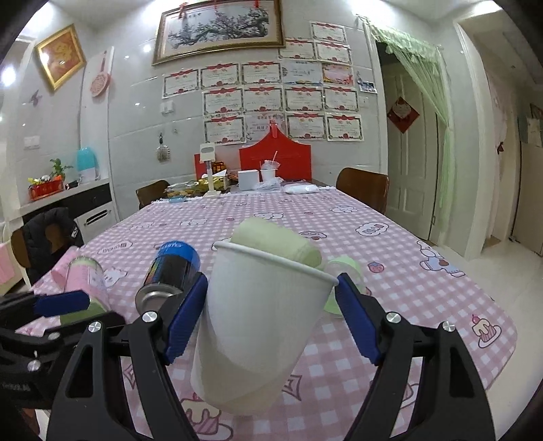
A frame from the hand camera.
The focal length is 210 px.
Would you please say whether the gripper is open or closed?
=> The gripper's black fingers are open, with a wide gap between them.
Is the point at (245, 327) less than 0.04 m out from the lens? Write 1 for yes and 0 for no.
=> 0
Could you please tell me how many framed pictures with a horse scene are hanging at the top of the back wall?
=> There is one large framed picture of that kind at the top of the back wall.
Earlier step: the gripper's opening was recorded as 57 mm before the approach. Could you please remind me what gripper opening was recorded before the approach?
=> 57 mm.
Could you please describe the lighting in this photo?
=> Bright, fairly even indoor lighting.
